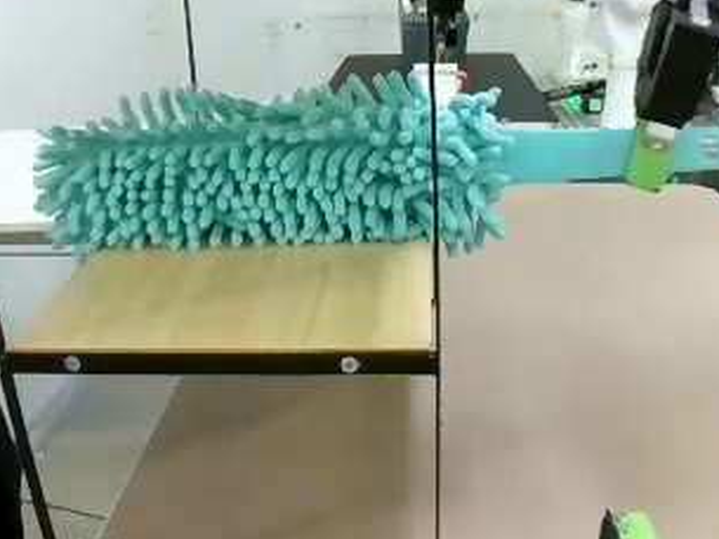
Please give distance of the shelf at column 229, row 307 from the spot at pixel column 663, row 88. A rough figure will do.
Close to 24 centimeters.
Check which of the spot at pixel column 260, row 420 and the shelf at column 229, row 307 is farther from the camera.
The spot at pixel column 260, row 420 is further.
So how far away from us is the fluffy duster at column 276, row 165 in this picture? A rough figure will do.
Close to 43 centimeters.
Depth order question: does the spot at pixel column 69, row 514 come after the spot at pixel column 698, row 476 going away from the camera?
yes
